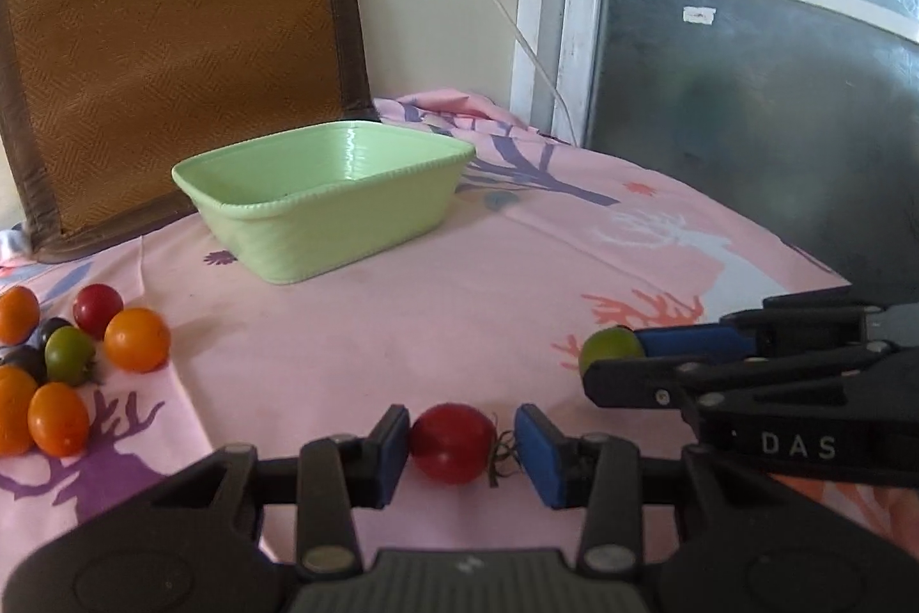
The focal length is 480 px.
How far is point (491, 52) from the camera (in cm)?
58.9
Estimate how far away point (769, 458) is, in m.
0.091
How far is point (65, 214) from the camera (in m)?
0.319
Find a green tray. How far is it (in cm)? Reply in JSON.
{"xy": [303, 201], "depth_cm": 21.1}
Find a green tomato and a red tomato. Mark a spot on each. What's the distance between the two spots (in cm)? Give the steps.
Green tomato: at (611, 343), depth ≈ 18.1 cm
Red tomato: at (452, 439), depth ≈ 13.6 cm
Difference in the image plane ≈ 6.5 cm
Depth difference = 18.1 − 13.6 = 4.5 cm
Straight-line distance = √(difference in the image plane² + depth difference²) = √(6.5² + 4.5²) = 7.9 cm
